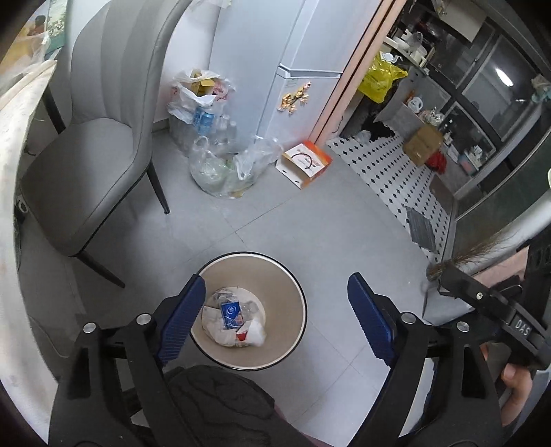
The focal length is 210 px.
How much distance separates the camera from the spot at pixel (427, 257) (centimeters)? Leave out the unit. 122.0
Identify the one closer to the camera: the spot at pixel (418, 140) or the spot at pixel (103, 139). spot at pixel (103, 139)
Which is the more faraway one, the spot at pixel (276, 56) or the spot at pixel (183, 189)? spot at pixel (183, 189)
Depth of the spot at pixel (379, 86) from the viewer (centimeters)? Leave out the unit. 92.9
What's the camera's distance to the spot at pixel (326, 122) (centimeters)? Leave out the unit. 112.2
